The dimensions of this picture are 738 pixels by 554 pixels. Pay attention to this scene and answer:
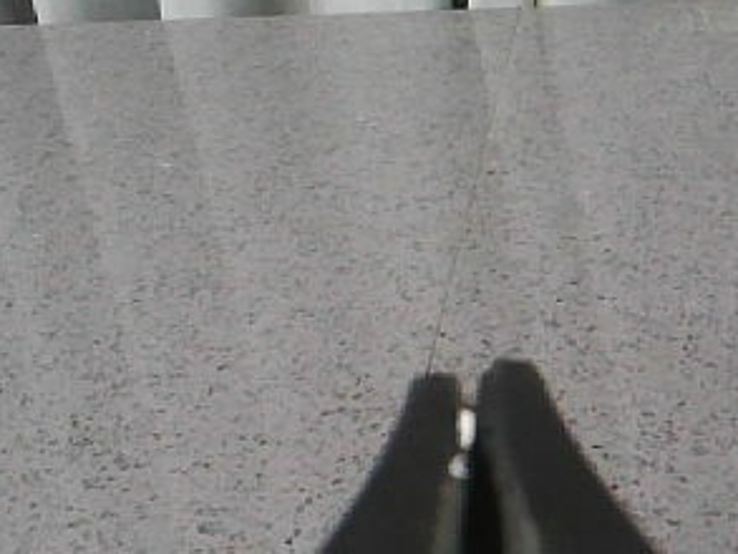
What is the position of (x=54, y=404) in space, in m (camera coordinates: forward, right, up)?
(0.460, -0.110, -0.044)

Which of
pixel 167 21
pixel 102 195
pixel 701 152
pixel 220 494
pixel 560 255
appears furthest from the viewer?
pixel 167 21

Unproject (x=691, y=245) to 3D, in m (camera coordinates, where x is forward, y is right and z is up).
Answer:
(0.492, 0.129, 0.012)

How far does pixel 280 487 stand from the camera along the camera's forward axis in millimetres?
406

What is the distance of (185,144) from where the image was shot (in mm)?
632

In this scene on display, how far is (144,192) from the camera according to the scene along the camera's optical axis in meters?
0.592

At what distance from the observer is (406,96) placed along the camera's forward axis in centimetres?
64.7

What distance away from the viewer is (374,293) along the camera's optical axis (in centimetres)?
49.3

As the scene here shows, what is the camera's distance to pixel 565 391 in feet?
1.396

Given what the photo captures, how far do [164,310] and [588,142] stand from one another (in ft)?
0.695

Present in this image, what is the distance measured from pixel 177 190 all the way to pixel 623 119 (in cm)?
21.6

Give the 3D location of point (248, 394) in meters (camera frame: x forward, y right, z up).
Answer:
(0.449, -0.042, -0.040)

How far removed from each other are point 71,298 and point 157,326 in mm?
47

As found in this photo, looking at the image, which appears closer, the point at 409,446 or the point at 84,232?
the point at 409,446

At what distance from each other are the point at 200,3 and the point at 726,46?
0.337 meters

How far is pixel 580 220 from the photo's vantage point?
0.518m

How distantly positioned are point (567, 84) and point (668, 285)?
0.197m

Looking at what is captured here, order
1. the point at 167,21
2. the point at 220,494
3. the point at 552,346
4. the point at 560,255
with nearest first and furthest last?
the point at 220,494 < the point at 552,346 < the point at 560,255 < the point at 167,21

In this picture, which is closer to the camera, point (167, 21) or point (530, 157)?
point (530, 157)

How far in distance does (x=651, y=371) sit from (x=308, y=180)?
0.696ft

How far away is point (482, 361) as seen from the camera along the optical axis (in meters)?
0.445

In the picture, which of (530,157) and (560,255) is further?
(530,157)

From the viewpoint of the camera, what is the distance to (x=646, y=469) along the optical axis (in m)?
0.389
